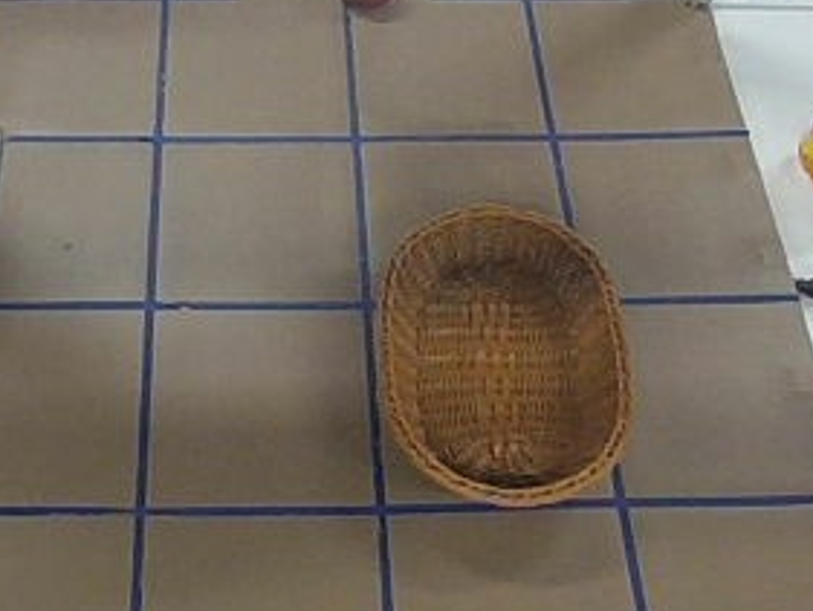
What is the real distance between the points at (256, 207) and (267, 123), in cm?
12.4
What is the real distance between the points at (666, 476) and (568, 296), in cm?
21.4
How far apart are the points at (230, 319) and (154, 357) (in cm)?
9.3
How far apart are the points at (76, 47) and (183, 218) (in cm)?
31.4
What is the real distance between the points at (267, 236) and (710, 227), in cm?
50.9
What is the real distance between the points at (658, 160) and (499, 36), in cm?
26.5
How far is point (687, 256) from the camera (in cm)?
120.7
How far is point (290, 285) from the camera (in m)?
1.19
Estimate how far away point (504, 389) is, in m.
1.11
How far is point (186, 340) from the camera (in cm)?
115.9
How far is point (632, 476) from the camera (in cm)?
107.5
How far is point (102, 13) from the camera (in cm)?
140.2
